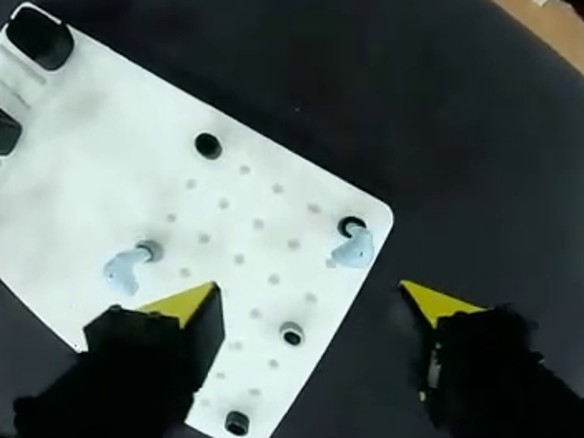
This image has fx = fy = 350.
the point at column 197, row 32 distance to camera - 18.2 centimetres
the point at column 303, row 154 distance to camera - 18.3 centimetres
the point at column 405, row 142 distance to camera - 18.5 centimetres
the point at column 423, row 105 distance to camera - 18.7 centimetres
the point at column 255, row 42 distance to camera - 18.4 centimetres
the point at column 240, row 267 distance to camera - 17.1 centimetres
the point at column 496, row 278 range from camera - 18.4 centimetres
